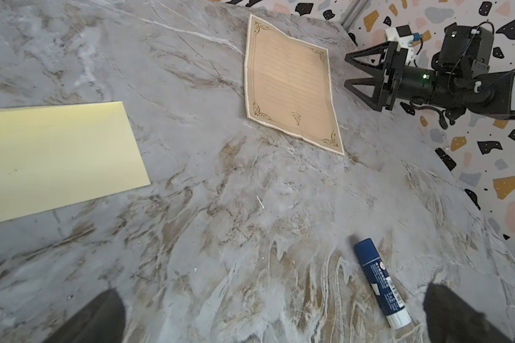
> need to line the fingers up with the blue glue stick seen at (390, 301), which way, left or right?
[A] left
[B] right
B
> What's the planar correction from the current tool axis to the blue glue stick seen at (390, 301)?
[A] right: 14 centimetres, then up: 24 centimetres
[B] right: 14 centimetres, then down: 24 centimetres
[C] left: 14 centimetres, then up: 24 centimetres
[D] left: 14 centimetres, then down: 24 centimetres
B
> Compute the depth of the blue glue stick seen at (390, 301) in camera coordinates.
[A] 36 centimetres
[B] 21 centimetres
A
